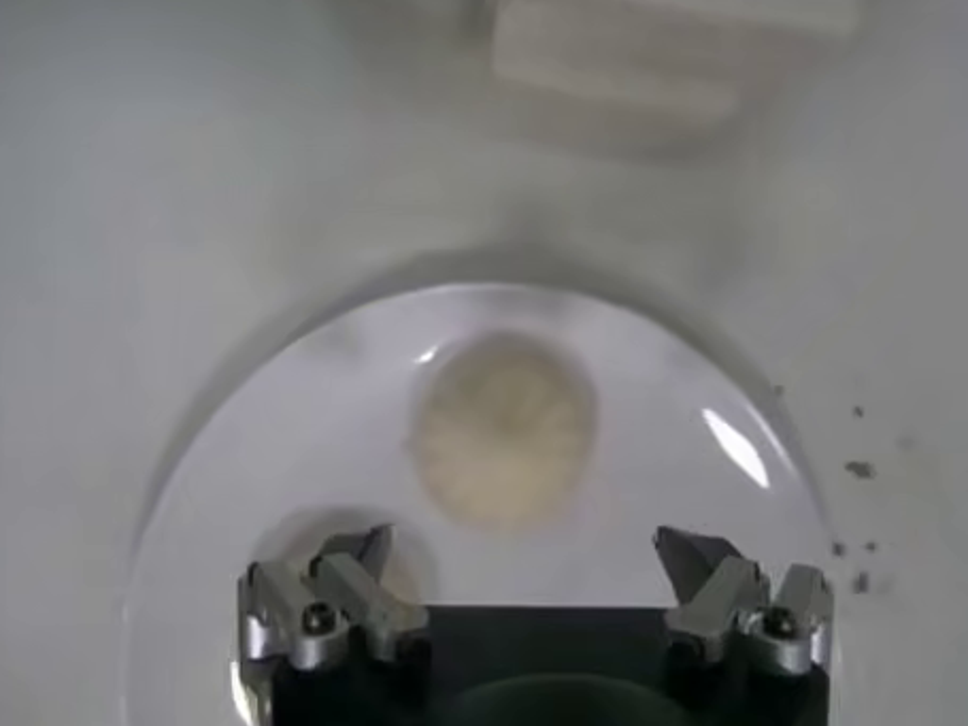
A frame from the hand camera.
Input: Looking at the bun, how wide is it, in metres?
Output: It measures about 0.081 meters.
